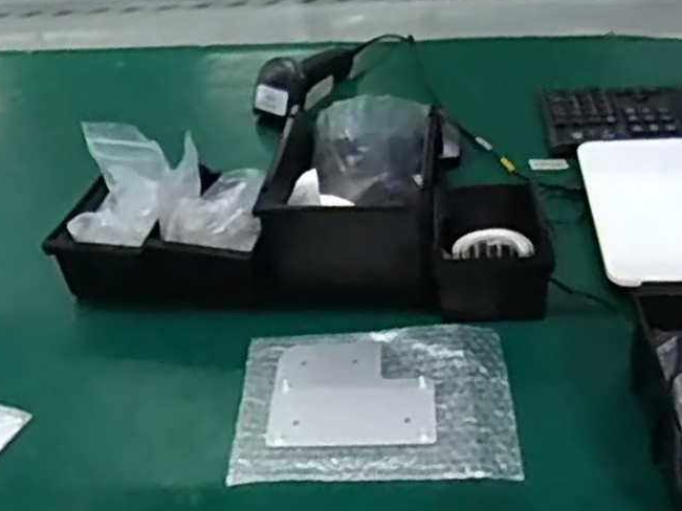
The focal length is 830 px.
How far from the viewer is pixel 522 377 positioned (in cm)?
69.2

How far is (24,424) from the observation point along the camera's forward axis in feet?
2.323

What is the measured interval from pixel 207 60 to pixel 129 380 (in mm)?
660

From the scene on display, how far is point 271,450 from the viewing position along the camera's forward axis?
0.659m

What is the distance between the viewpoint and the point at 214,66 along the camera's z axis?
4.116ft

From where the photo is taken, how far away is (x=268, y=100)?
3.444ft

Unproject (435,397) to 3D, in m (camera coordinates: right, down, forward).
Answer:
(0.077, 0.115, 0.687)

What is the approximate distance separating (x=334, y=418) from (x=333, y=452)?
0.034 meters

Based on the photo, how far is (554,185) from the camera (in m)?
0.881

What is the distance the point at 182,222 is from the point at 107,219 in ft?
0.241

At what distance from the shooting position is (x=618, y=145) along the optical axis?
89.9cm

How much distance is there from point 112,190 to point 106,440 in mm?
250

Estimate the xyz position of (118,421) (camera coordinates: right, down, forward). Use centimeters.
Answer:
(-18.3, 13.6, 70.0)

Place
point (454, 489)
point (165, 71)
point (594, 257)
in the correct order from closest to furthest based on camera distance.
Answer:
point (454, 489) < point (594, 257) < point (165, 71)

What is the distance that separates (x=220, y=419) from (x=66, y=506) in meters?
0.131

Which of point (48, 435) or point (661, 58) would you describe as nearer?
point (48, 435)

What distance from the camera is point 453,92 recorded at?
41.11 inches

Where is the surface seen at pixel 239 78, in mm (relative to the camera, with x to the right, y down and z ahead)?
(-154, -271, 1253)

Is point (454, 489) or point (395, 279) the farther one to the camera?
point (395, 279)

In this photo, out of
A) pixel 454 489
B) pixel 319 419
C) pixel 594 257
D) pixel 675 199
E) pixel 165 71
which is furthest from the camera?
pixel 165 71

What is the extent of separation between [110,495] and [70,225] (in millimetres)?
265

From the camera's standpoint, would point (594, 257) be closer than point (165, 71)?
Yes

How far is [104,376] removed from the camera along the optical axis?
0.738 m
